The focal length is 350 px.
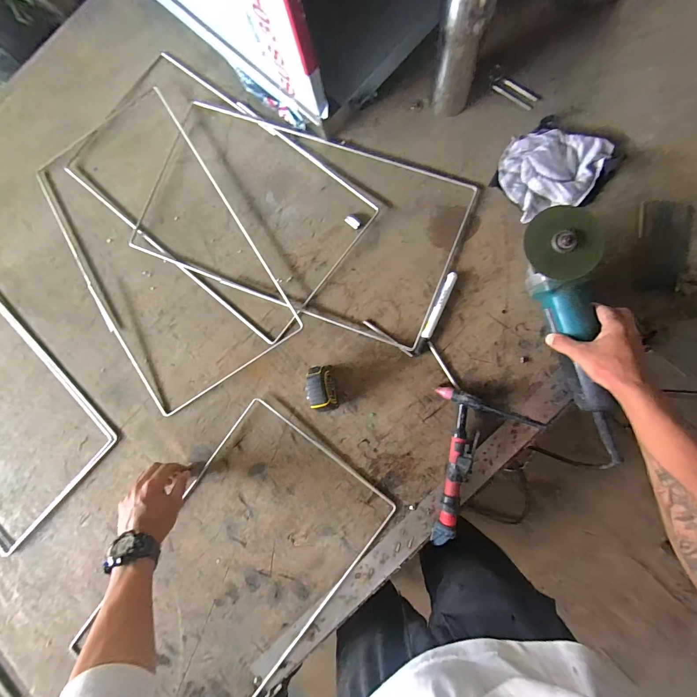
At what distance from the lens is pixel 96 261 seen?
661 mm

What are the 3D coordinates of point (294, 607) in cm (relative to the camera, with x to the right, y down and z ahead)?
(-8.9, 42.7, 56.9)

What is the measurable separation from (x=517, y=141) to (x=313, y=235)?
14.64 inches

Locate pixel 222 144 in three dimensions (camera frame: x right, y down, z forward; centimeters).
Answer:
(-23.9, -38.7, 65.4)

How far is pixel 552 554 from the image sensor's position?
1246mm

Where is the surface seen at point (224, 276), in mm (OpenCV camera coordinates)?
(-225, -131, 626)

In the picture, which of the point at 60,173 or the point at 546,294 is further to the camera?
the point at 60,173

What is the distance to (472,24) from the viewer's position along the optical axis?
45.4cm

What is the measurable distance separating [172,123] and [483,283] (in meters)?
0.648

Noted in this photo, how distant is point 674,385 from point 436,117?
652 mm

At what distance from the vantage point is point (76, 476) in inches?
24.34

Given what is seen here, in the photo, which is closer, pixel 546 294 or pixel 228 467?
pixel 546 294

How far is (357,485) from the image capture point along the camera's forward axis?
56.9cm

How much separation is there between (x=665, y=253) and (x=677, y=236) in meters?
0.028

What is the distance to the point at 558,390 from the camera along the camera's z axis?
551 mm

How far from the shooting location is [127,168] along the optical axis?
2.198 ft

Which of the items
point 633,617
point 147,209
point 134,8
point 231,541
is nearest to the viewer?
point 231,541

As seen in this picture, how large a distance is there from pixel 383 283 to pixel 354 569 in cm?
47.4

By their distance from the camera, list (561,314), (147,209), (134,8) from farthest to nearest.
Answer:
(134,8), (147,209), (561,314)

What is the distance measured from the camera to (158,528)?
1.690ft

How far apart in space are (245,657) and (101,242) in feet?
2.575

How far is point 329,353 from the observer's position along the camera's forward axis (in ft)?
1.940

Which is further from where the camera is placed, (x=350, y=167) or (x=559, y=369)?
(x=350, y=167)
